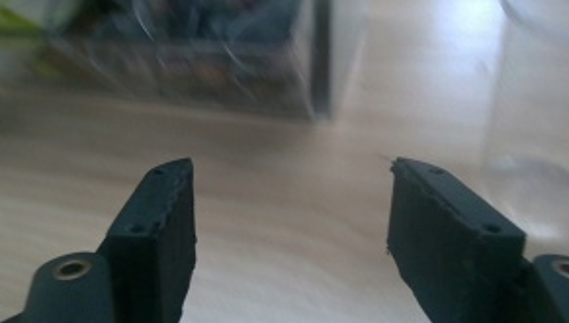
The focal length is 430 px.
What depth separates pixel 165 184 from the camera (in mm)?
90

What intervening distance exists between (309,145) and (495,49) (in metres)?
0.14

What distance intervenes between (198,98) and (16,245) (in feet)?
0.41

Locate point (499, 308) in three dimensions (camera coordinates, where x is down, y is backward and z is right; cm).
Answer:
(2.5, -7.5, 3.7)

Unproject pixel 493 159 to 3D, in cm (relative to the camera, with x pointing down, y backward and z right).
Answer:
(-0.1, -21.7, 10.3)

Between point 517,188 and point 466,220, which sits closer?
point 466,220

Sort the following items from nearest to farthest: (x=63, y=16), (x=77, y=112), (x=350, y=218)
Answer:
(x=350, y=218) < (x=63, y=16) < (x=77, y=112)

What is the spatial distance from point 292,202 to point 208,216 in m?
0.04

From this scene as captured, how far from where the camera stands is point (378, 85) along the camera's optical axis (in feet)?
0.88

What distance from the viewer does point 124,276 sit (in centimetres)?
7.0

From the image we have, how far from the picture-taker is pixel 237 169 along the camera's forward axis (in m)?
0.23

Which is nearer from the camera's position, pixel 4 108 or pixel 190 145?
pixel 190 145

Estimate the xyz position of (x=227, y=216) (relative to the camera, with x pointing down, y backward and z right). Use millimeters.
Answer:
(27, -208, -28)

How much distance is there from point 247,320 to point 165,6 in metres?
0.16

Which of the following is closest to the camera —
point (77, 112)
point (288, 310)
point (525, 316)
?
point (525, 316)

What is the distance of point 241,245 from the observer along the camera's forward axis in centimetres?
19.6

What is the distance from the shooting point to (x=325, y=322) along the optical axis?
0.551 feet

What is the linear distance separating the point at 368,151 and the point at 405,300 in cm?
8.4

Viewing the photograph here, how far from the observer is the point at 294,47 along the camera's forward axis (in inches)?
7.43

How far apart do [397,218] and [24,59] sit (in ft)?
0.83

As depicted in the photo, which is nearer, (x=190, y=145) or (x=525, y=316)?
(x=525, y=316)

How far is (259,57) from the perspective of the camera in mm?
193

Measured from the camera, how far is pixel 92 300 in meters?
0.06
